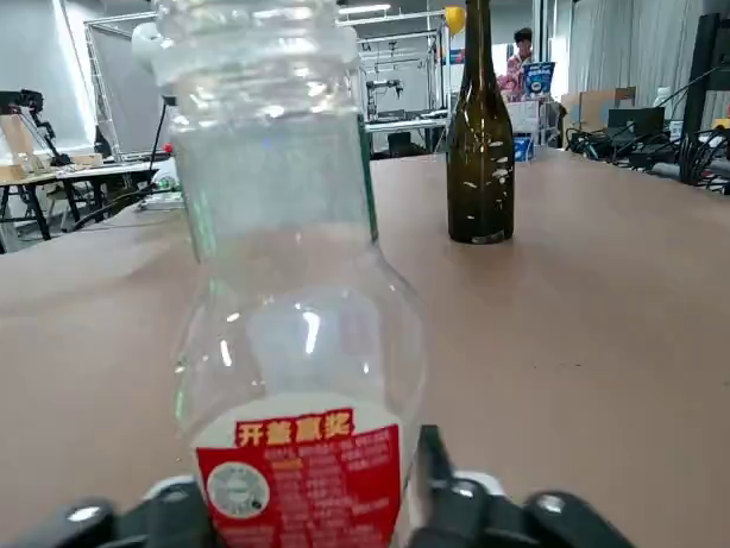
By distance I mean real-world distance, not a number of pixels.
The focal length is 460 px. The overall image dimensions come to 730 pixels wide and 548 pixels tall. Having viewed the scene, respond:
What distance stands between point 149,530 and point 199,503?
0.014 metres

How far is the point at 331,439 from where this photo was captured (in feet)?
0.290

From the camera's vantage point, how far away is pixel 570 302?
0.403m

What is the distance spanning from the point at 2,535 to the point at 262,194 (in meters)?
0.245

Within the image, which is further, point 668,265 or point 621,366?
point 668,265

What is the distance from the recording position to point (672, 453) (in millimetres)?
227

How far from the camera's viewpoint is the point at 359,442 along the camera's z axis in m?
0.090

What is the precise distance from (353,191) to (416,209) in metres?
0.753

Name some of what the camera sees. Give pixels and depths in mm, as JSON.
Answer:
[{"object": "drink", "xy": [294, 337], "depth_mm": 88}]

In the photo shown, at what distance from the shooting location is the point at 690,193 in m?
0.765

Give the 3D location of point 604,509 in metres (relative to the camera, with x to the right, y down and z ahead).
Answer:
(0.105, 0.103, 0.200)

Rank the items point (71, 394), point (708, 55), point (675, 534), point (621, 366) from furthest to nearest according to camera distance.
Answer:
1. point (708, 55)
2. point (71, 394)
3. point (621, 366)
4. point (675, 534)

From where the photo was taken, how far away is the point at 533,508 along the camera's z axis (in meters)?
0.098

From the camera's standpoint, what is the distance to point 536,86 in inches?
52.88

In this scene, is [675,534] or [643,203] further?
[643,203]

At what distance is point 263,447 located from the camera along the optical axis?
0.290 feet

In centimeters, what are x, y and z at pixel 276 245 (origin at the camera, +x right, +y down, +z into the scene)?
(-1.6, -0.5, 8.6)

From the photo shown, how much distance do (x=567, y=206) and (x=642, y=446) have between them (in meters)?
0.590
